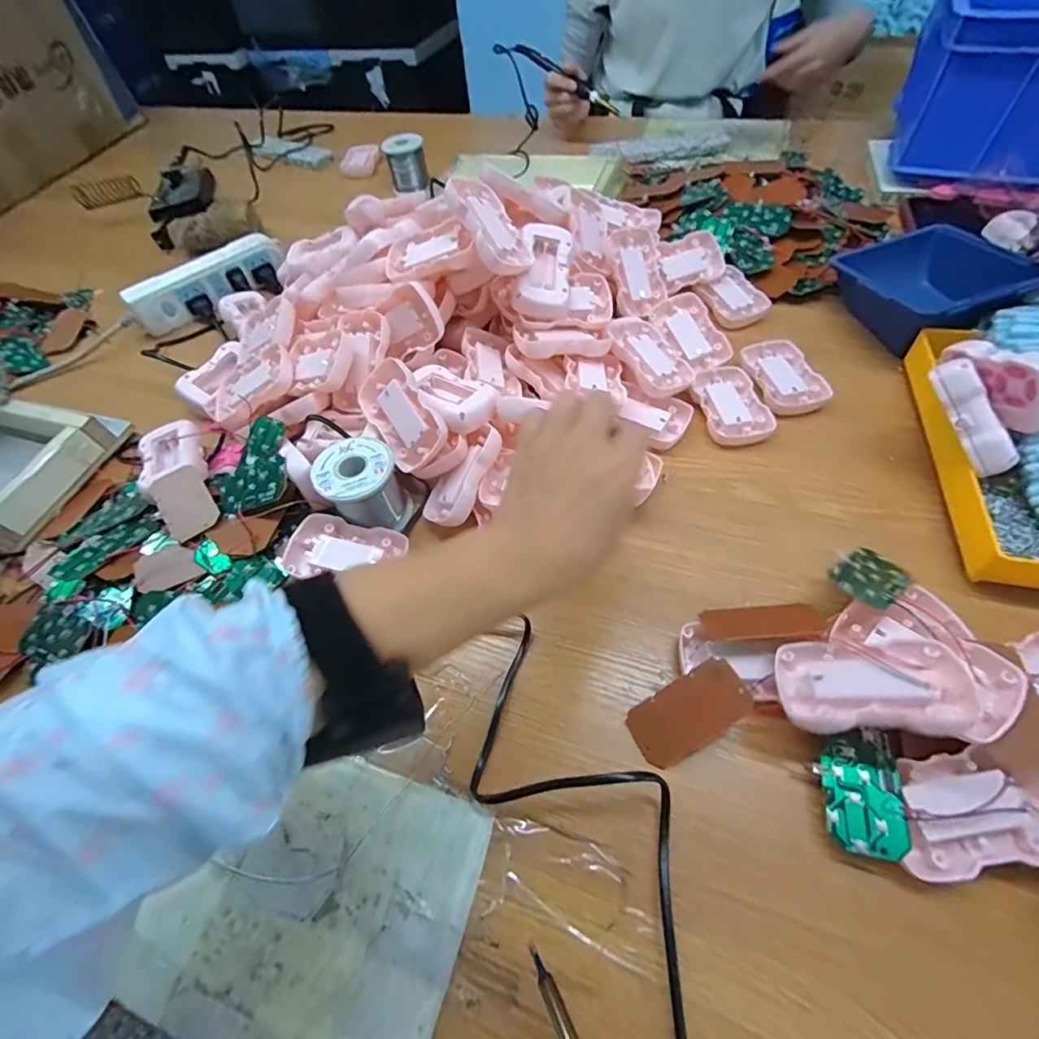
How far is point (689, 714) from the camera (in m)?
0.299
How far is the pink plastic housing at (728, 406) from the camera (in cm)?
44.8
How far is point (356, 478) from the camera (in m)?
0.366
